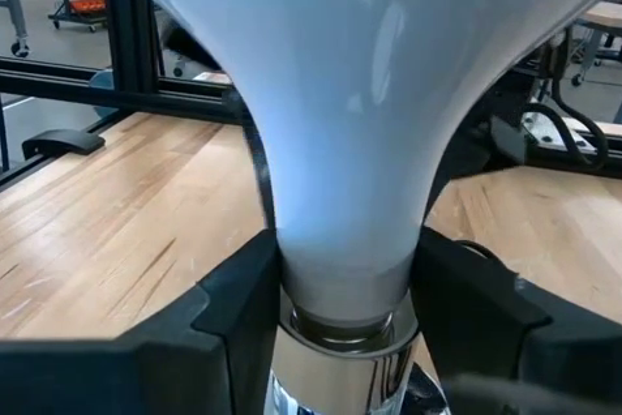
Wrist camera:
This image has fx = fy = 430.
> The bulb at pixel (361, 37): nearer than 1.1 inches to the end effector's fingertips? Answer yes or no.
No
